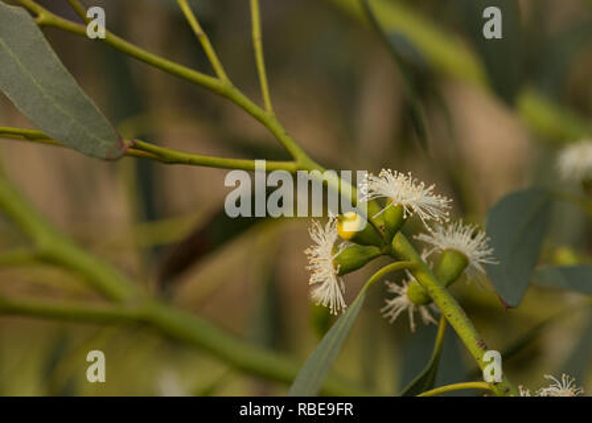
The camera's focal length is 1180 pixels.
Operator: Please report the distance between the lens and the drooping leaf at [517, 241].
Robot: approximately 242 millimetres
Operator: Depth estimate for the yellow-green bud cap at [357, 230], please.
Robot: approximately 202 millimetres
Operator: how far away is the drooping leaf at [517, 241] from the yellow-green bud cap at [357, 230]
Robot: approximately 53 millimetres
